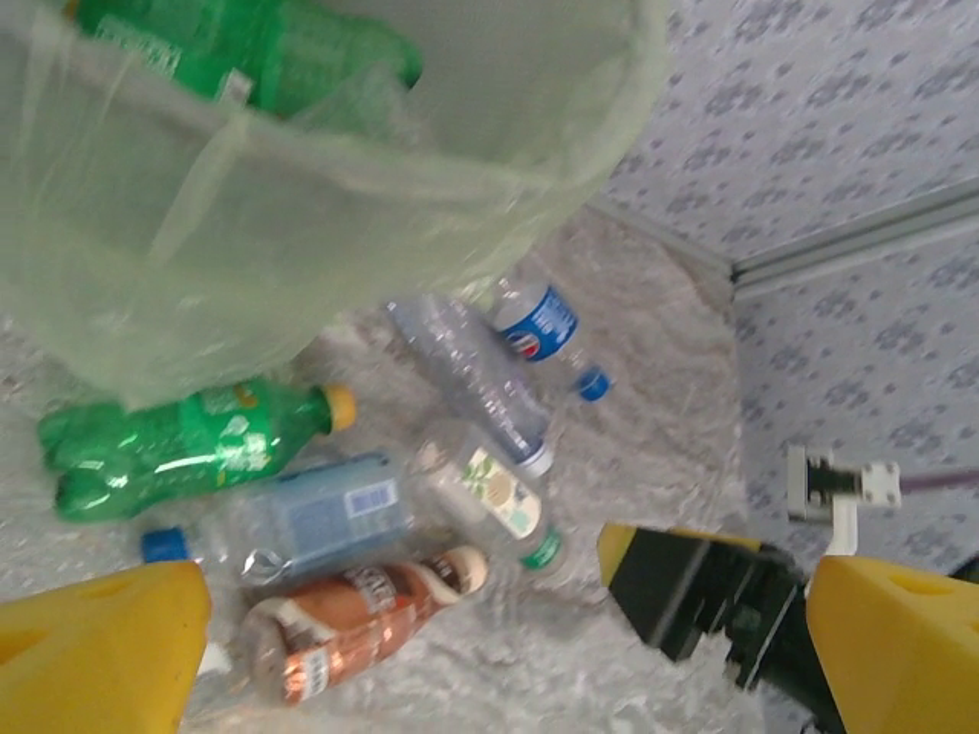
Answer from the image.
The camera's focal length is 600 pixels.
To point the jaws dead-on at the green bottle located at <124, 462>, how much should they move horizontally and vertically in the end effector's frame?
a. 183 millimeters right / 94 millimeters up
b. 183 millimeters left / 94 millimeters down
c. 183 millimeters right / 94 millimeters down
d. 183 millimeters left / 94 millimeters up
b. 183 millimeters left / 94 millimeters down
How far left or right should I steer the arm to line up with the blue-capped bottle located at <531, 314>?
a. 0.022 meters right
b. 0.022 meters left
a. 0.022 meters right
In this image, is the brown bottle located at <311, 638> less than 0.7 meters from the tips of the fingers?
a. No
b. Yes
b. Yes
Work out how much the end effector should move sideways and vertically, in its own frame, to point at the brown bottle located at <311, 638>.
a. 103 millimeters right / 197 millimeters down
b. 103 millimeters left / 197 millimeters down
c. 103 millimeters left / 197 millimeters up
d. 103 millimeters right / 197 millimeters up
b. 103 millimeters left / 197 millimeters down
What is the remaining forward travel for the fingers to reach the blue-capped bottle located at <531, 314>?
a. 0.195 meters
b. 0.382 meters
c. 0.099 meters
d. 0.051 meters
b. 0.382 meters
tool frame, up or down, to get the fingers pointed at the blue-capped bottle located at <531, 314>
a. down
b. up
a. down
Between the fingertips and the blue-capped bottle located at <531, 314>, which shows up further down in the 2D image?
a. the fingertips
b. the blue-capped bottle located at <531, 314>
a. the fingertips
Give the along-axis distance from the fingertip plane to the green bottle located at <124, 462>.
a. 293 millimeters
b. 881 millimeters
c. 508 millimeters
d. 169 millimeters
d. 169 millimeters
